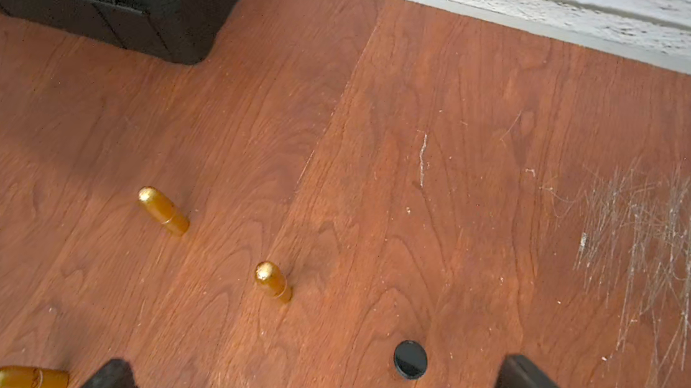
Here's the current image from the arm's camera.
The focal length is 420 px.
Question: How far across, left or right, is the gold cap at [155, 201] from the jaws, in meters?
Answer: 0.134 to the left

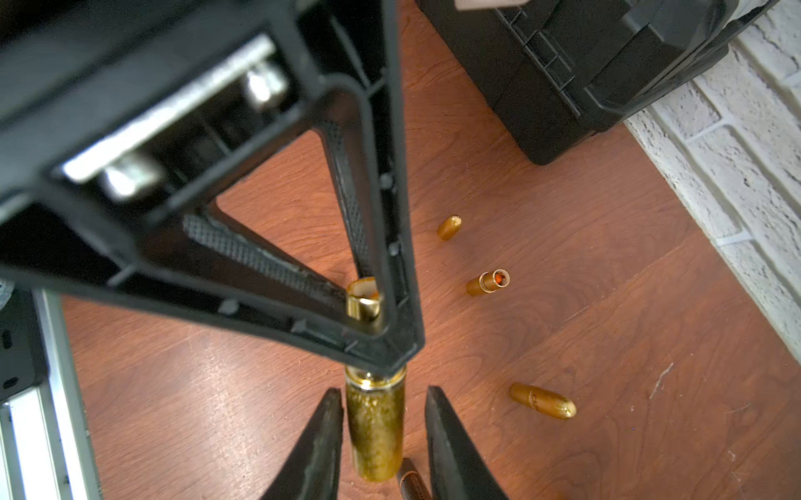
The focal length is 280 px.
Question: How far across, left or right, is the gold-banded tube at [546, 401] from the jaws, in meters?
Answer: 0.136 to the right

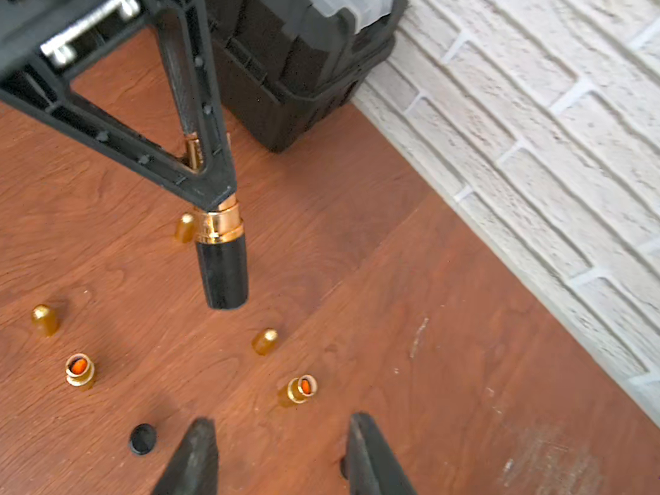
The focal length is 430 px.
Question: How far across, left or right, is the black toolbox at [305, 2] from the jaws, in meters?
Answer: 0.014 to the right

